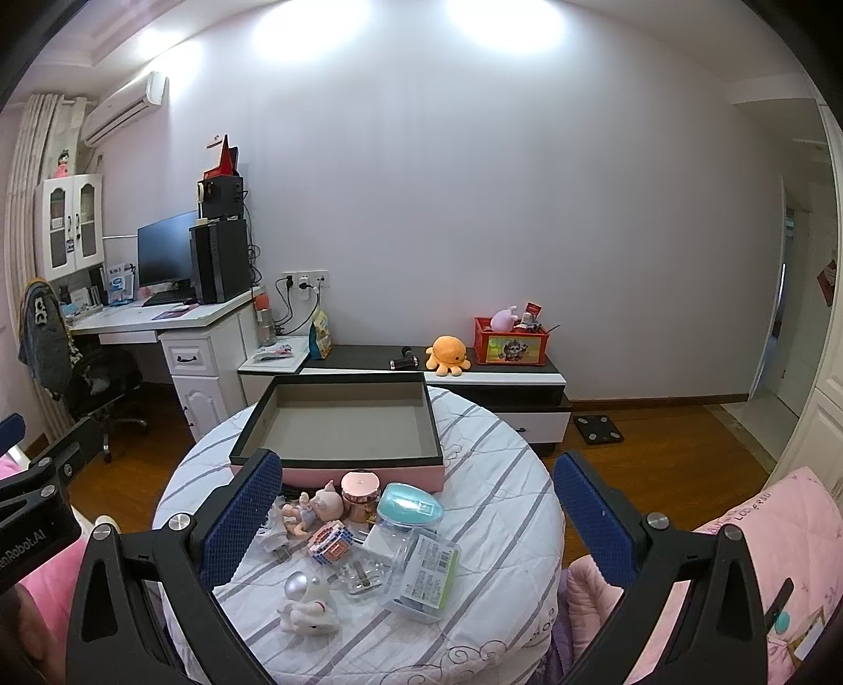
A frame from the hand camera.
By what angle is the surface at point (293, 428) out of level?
1°
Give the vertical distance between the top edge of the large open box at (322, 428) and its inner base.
4.9 cm
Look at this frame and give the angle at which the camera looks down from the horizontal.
21°
